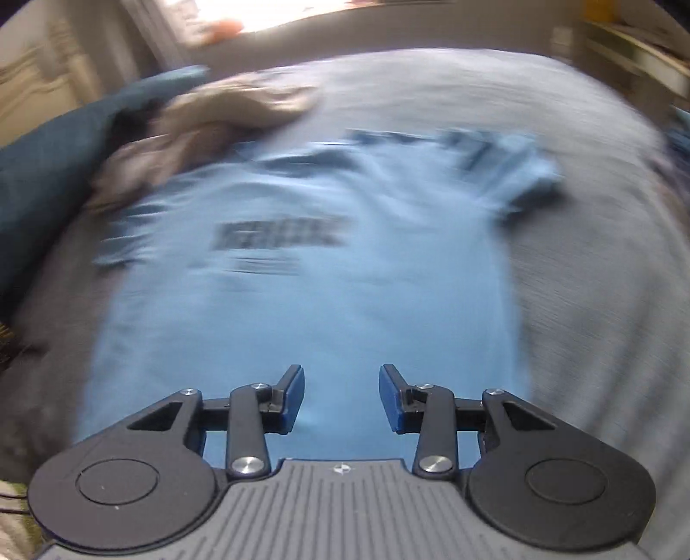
What distance is point <92, 260> from the camera at? Roughly is fine.
Answer:
47 cm.
Depth to point <415, 325>, please. Roughly is fine.
Answer:
27 cm.
How far is point <93, 323> to point <498, 132>? Roughly is fine.
Answer:
69 cm.
At what distance from the camera does point <305, 49> appear? Roughly is fine.
Answer:
132 cm.
Is point <219, 297> further away from the camera than point <498, 132>? True or false?
Answer:
False.
